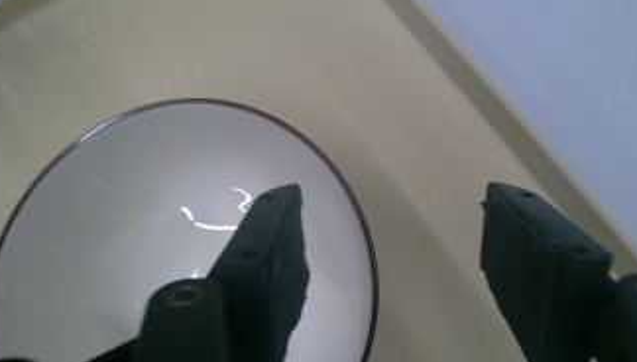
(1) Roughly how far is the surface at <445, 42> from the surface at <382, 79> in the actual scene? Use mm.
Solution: 32mm
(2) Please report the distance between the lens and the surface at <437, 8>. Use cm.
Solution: 20.6cm
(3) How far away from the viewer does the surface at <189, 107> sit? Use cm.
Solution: 14.0cm
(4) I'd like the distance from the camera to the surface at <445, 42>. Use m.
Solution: 0.188m
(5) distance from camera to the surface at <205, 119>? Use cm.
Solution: 14.4cm
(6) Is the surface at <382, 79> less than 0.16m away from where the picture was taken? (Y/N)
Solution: N
